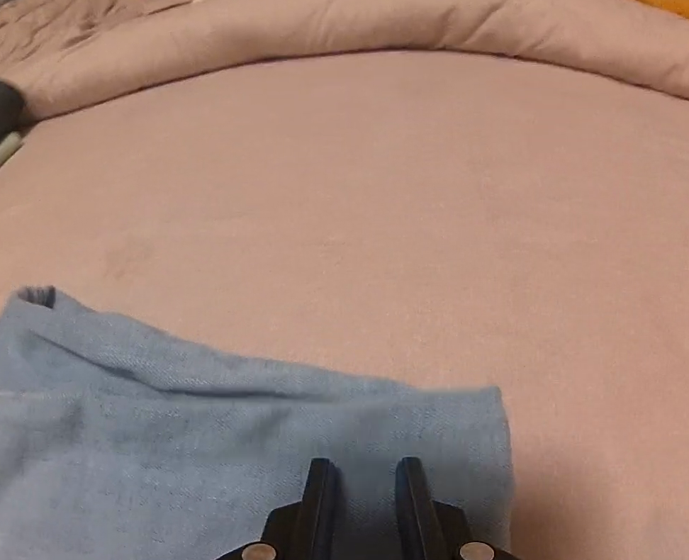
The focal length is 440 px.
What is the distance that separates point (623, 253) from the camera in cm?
23.6

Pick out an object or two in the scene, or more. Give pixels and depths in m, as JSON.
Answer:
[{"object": "pink bed sheet", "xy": [508, 214], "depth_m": 0.269}, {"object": "duvet", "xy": [437, 22], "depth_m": 0.434}]

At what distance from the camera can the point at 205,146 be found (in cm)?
37.9

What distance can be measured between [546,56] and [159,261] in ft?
1.471

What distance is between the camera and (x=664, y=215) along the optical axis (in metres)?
0.259

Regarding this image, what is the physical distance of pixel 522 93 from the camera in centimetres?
38.5

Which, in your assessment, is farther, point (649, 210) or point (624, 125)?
point (624, 125)

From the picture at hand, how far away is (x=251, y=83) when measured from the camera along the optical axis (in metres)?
0.467

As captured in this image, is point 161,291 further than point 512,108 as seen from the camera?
No

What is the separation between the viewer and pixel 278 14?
47.4cm

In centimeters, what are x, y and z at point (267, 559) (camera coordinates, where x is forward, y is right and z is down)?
(6.9, -1.5, 5.1)

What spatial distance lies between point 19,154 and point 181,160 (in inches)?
13.76

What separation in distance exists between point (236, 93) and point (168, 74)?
0.507ft

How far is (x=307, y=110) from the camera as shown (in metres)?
0.396

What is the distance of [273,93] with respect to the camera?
0.437 meters

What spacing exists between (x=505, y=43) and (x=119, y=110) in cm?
47.6

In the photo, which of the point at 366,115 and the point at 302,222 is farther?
the point at 366,115

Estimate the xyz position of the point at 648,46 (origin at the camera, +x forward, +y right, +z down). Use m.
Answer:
(0.376, 0.345, -0.299)
